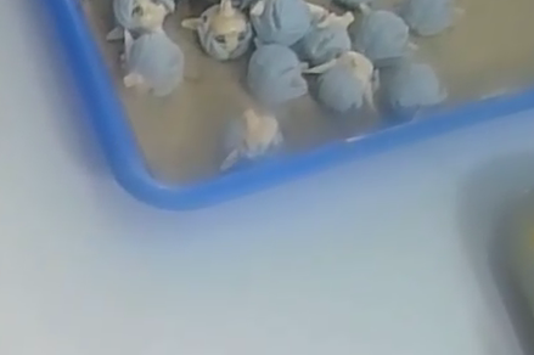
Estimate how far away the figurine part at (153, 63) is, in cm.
35.9
